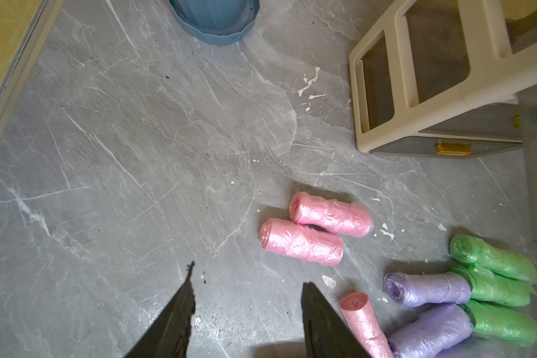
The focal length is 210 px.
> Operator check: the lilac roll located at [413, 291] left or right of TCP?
right
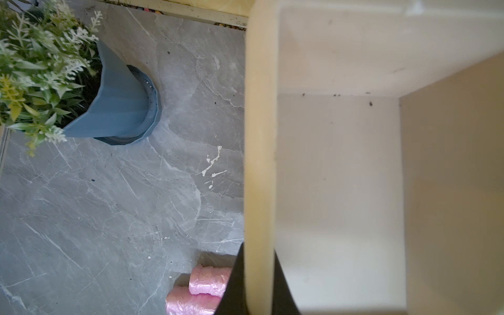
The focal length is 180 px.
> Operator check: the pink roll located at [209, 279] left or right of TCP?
left
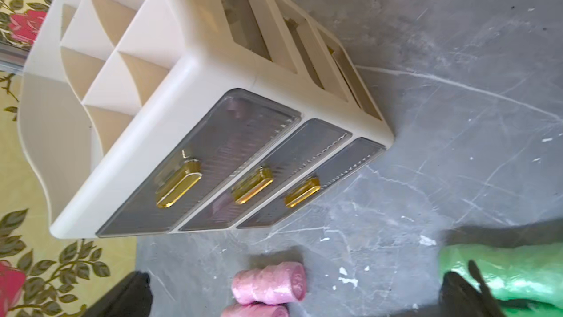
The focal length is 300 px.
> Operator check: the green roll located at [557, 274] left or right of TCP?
right
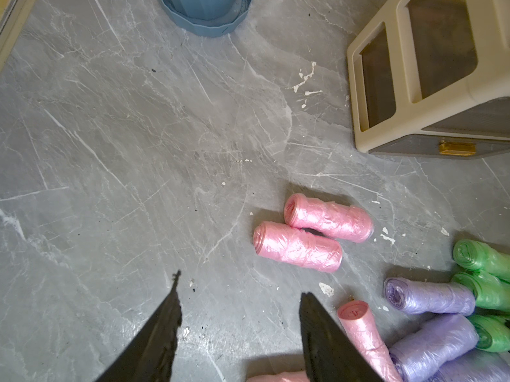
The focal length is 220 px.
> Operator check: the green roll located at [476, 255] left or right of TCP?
right
